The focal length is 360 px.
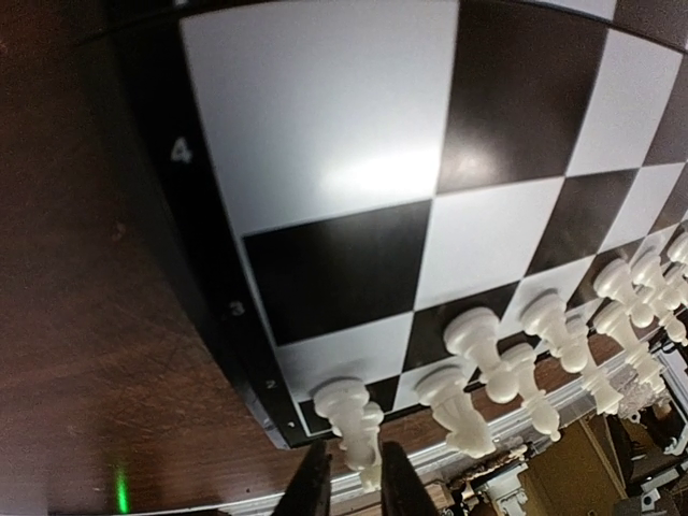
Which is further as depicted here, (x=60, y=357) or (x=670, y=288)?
(x=670, y=288)

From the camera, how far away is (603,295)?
10.7 cm

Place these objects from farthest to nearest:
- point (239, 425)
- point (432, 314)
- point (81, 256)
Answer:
point (239, 425), point (432, 314), point (81, 256)

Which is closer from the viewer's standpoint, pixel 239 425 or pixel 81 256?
pixel 81 256

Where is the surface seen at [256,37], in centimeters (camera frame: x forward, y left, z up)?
(3.3, 1.1, 2.5)

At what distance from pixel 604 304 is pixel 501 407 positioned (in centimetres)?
17.6

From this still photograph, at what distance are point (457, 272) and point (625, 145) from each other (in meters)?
0.050

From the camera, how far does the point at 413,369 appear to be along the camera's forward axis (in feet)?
0.344

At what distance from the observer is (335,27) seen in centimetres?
3.5

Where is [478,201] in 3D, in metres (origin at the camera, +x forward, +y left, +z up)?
(0.062, -0.023, 0.012)

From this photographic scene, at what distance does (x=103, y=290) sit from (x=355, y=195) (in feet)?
0.199

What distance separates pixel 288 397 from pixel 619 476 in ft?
11.871

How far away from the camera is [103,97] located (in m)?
0.031

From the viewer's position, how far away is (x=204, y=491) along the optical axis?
0.208 meters

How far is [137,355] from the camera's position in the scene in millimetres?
87

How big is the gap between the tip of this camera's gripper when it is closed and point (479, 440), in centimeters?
3.7

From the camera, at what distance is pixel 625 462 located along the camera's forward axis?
7.553 feet

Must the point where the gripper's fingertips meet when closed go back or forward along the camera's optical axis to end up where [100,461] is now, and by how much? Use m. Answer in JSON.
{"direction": "forward", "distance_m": 0.040}

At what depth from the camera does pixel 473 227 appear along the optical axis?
6.7 cm

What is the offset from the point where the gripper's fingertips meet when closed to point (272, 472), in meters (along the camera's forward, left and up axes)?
(0.113, 0.054, -0.079)

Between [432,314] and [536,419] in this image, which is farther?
[536,419]

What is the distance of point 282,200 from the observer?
0.163 ft

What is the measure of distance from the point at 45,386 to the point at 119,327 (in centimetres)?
4.7

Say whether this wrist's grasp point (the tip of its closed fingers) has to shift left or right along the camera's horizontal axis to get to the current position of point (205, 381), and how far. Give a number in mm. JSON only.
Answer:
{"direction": "left", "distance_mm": 48}

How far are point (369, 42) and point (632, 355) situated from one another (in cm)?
15.8

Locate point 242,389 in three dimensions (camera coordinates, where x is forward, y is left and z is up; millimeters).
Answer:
(85, 28, -30)

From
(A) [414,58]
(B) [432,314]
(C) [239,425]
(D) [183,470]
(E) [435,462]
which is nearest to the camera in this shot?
(A) [414,58]
